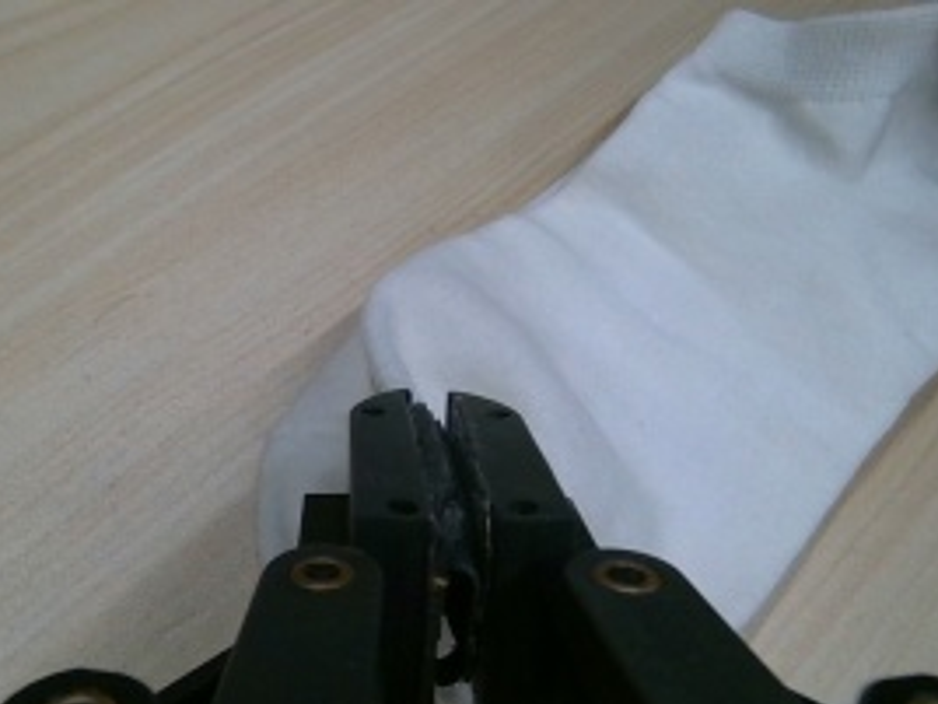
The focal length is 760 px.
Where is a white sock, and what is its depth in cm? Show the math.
Position in the image: (712, 309)
Edges: (530, 207), (845, 481)
Apparent size = √((845 − 530)² + (481 − 207)²) = 417 px
True size ≈ 8.0 cm
Distance from the camera = focal length × true size / apparent size = 760 × 8.0 / 417 = 14.6 cm
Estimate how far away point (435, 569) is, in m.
0.080
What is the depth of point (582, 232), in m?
0.150
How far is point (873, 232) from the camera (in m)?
0.165
